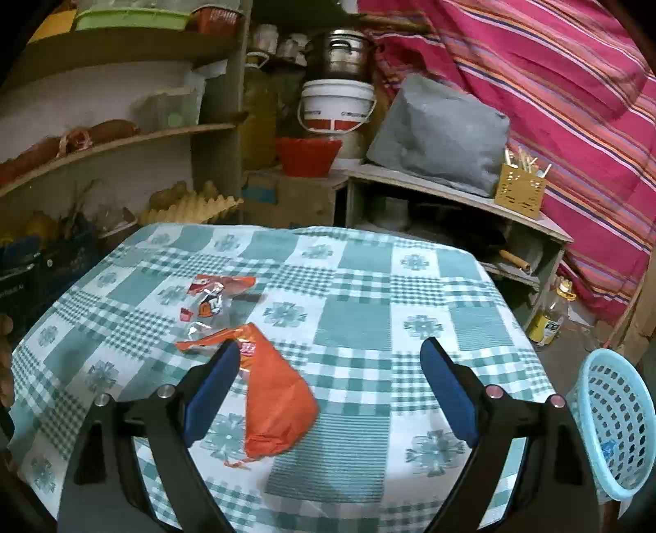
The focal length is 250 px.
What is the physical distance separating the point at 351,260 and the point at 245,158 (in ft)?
2.124

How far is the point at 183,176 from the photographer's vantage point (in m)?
0.809

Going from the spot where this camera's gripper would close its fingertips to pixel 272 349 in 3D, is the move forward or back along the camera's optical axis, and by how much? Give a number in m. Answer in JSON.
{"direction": "forward", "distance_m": 0.068}

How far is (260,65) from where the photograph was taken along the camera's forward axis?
2.407 ft

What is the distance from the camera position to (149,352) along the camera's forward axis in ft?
0.672

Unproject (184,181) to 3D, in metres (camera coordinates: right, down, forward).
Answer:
(-0.559, -0.342, 0.821)

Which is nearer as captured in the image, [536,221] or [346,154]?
[536,221]

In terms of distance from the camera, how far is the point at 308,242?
418 mm

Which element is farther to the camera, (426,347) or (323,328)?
(323,328)

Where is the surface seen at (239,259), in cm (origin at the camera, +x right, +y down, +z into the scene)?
(-13.9, -1.5, 37.6)

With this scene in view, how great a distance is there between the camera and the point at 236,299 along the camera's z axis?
0.966ft

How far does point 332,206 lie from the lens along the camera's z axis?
68.7cm

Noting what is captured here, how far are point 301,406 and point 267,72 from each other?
1.136m

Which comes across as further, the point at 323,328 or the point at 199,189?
the point at 199,189

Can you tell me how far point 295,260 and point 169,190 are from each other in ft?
2.081

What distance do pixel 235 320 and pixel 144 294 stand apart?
15.5 cm

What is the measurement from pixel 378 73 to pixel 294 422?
1232mm

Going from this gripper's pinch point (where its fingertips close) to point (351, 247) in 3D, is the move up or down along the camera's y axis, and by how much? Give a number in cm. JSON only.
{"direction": "up", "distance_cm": 7.3}

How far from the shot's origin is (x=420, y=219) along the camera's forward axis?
3.104ft

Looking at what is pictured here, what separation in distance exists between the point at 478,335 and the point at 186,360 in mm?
320

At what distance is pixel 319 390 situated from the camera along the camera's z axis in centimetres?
19.9

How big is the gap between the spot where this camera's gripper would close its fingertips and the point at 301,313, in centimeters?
15.7

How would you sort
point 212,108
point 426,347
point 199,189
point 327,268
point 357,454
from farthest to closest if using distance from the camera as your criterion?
point 199,189 > point 212,108 > point 327,268 > point 357,454 > point 426,347

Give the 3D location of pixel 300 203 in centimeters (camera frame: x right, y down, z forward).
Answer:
(-8.3, -19.3, 72.4)

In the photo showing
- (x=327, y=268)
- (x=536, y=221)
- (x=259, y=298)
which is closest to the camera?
(x=259, y=298)

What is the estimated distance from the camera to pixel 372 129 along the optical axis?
35.84 inches

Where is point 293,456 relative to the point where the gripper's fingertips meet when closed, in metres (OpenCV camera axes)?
(-0.027, 0.099, 0.016)
